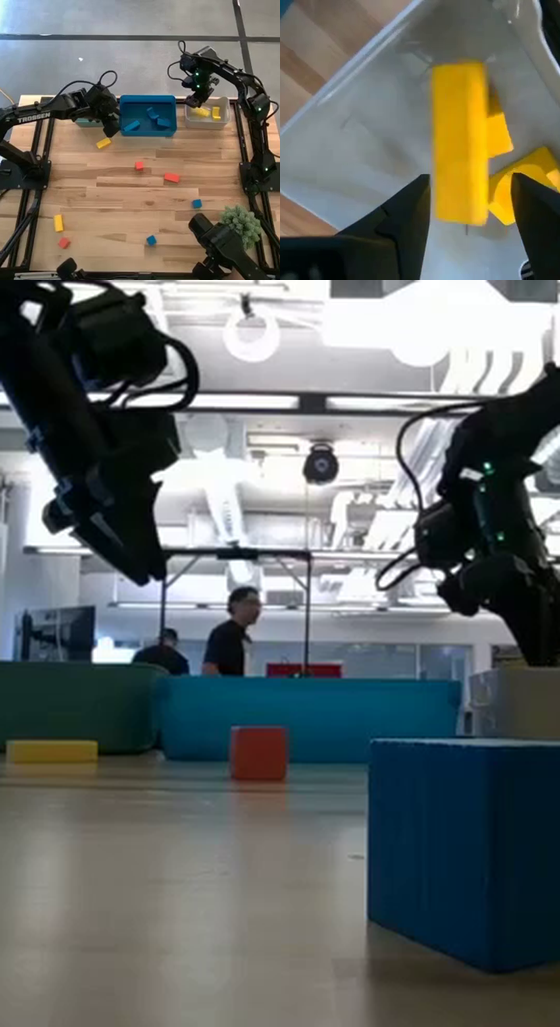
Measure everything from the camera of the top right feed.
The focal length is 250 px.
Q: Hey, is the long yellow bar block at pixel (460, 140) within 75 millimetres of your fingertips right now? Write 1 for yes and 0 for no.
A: 1
